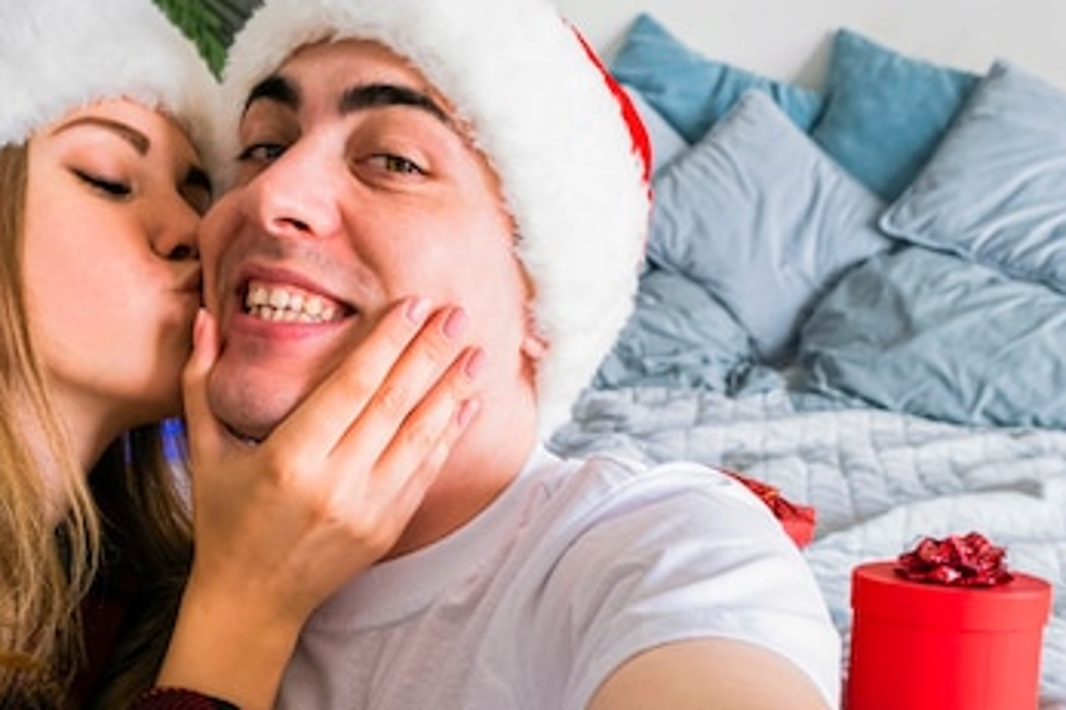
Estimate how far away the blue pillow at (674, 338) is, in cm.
295.5
